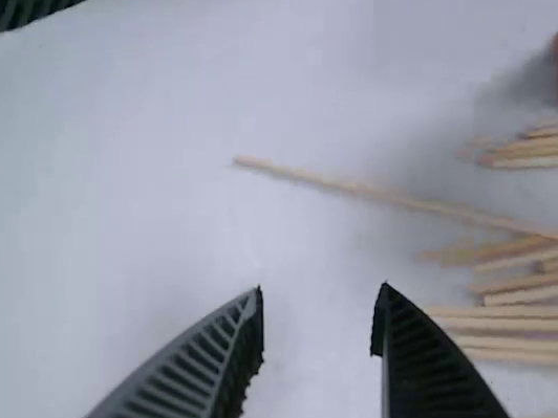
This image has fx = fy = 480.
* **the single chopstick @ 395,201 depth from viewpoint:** 24 cm
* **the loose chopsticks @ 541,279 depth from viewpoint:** 20 cm
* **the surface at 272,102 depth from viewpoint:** 29 cm
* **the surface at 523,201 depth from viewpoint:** 22 cm
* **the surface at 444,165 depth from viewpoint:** 23 cm
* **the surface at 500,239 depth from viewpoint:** 21 cm
